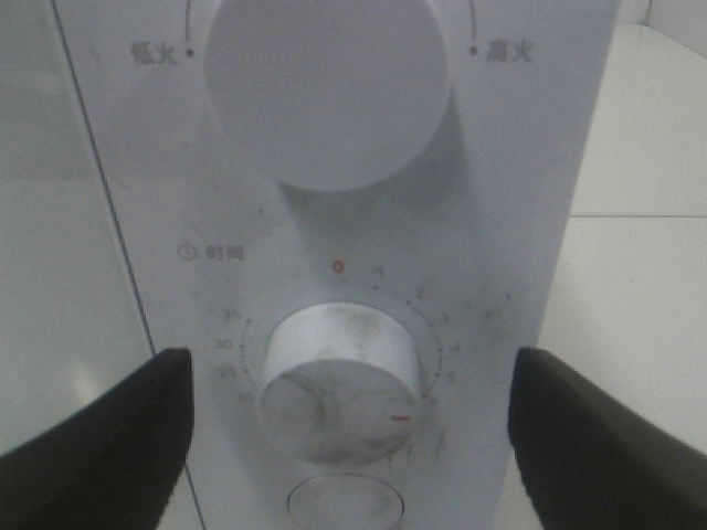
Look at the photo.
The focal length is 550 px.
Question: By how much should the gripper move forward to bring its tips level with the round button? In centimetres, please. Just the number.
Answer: 2.7

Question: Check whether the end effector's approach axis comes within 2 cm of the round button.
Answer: no

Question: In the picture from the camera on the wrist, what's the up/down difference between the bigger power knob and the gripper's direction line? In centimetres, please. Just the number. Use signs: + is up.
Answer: +6.5

